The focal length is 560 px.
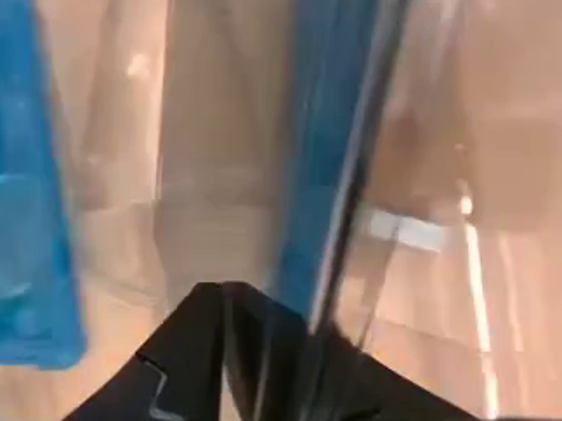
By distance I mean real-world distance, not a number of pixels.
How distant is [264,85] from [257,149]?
0.89 inches

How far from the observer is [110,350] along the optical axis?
0.228 m

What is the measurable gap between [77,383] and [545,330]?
7.17 inches

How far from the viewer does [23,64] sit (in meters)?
0.203

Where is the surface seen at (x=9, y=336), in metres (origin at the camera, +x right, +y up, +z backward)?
(-0.119, -0.056, -0.230)

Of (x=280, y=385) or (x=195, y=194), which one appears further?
(x=195, y=194)

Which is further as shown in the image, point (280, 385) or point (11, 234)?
point (11, 234)

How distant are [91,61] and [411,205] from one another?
0.414ft

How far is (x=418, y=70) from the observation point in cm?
19.1

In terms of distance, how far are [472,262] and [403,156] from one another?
0.138 feet

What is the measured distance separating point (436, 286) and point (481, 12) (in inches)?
3.49

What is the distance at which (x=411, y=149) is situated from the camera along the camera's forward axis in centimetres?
19.6

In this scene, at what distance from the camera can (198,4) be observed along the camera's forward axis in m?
0.195

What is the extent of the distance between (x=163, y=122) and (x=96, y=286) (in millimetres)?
73

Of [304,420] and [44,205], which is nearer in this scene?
[304,420]

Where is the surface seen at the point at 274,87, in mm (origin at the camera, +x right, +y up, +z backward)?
(-3, 43, -200)

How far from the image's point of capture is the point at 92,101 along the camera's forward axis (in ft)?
0.674

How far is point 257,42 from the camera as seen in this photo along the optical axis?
0.197m

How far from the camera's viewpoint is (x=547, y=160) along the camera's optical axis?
19.0 cm

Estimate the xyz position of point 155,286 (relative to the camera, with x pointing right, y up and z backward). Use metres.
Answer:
(-0.051, -0.031, -0.220)

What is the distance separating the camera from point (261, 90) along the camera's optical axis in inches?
7.89
